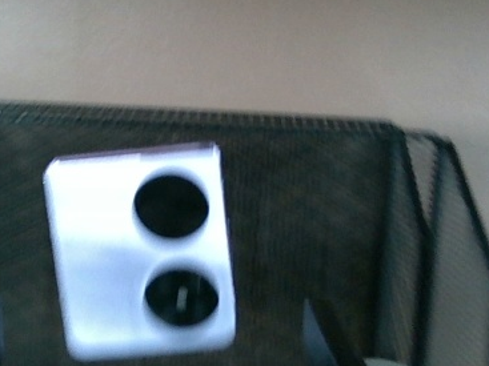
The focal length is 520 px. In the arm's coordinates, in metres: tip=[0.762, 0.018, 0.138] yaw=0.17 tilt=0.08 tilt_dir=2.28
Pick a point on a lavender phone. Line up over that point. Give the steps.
Lavender phone: pixel (149, 325)
Spot straight below the gripper: (168, 261)
Gap right in the picture ≈ -0.008 m
Gap up in the picture ≈ -0.028 m
Picture right, in the arm's axes = (cos(yaw), sin(yaw)) = (cos(0.17), sin(0.17)) = (0.986, 0.169)
Picture up, in the arm's axes = (-sin(yaw), cos(yaw)) = (-0.169, 0.986)
Move = gap right · picture right + gap up · picture up = -0.008 · (0.986, 0.169) + (-0.028) · (-0.169, 0.986) = (-0.003, -0.029) m
New position = tip + move = (0.762, 0.018) + (-0.003, -0.029) = (0.759, -0.011) m
Distance to move = √((-0.003)² + (-0.029)²) = 0.029 m
Lined up to begin with (within 0.02 m)? 0.029 ≥ 0.02, so no
